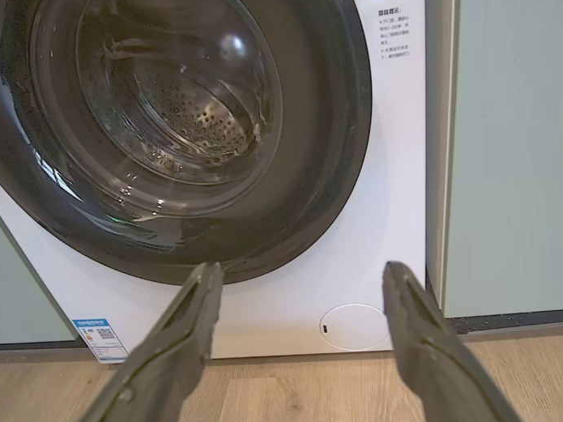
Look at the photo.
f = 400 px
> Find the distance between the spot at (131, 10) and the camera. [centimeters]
Approx. 44.1 cm
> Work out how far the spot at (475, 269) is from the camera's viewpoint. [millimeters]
Approx. 574 mm
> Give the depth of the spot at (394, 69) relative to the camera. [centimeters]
Approx. 42.3 cm
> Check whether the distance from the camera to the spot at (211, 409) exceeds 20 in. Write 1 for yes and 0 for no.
1
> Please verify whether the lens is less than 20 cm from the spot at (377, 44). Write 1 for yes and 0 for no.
0
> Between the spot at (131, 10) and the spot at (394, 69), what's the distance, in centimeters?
Approx. 29.6 cm
